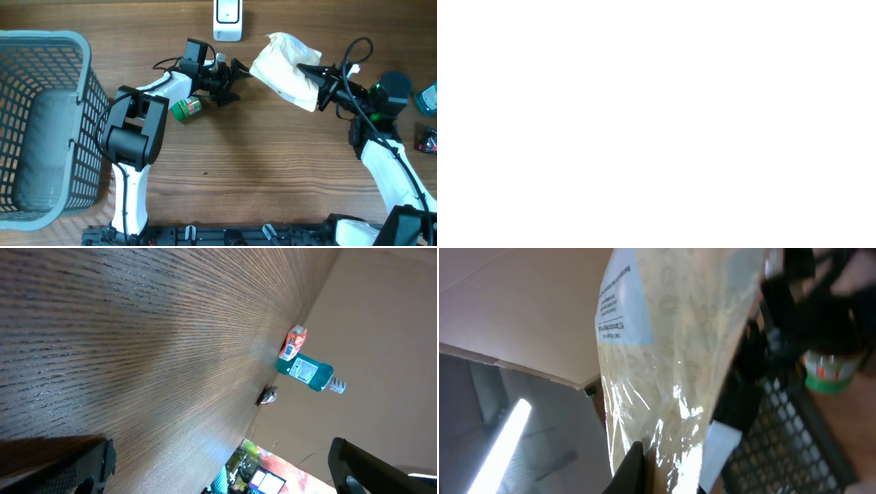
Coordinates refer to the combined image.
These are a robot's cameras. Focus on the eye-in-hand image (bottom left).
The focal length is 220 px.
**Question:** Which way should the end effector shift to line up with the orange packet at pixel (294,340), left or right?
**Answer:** right

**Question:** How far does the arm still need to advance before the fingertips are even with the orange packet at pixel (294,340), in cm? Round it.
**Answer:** 37 centimetres

